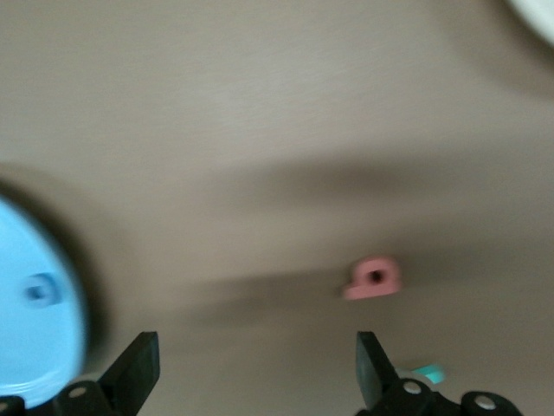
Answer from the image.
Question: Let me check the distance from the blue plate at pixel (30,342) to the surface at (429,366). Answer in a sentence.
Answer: It's about 0.294 metres.

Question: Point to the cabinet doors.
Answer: I can't find the cabinet doors in this picture.

